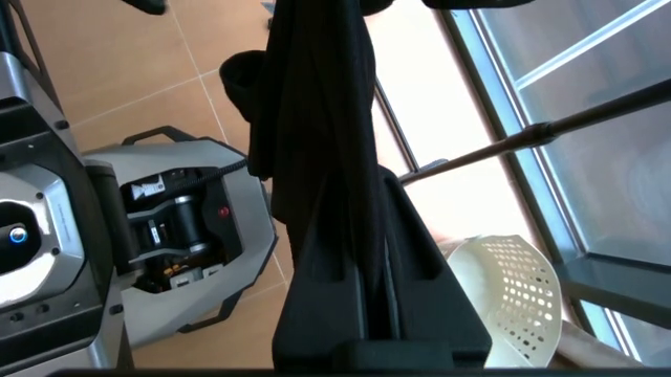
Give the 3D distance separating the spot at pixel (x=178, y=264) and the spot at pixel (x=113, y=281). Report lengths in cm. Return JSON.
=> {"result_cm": 71.3}
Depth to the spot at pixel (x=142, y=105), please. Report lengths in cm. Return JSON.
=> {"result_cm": 126.5}
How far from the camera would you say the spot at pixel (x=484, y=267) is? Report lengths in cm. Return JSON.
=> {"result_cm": 126.4}
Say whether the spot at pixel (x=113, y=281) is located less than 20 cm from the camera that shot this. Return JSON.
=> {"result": false}
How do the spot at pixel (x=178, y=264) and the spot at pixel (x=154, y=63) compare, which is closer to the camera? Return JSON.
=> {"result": "spot at pixel (x=178, y=264)"}
